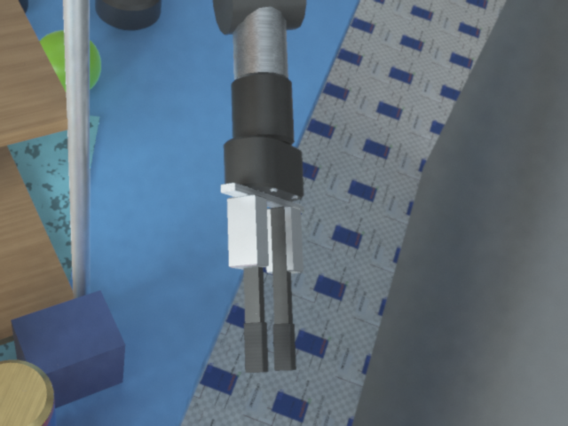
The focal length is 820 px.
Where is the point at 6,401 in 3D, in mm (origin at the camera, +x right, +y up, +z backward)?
(-166, -113, -490)

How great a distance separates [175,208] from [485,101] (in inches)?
33.34

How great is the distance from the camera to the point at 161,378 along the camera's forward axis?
2.179 ft

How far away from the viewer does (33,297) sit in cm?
67.2

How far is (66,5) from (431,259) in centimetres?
105.7

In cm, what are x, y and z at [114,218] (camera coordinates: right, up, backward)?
(-15.5, -0.5, -74.9)

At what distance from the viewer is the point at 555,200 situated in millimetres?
777

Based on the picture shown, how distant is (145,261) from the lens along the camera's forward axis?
72.8 centimetres

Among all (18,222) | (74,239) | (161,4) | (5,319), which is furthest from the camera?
(161,4)

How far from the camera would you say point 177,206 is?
2.527 feet

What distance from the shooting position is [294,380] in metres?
1.67

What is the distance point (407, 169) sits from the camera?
207.7 centimetres

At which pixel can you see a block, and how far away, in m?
(73, 346), 0.594 m

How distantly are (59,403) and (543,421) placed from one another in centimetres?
36.2

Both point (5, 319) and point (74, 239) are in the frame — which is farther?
point (5, 319)

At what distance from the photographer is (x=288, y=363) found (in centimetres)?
61.1

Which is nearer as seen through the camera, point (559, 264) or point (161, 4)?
point (559, 264)

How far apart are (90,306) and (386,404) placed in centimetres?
79.5
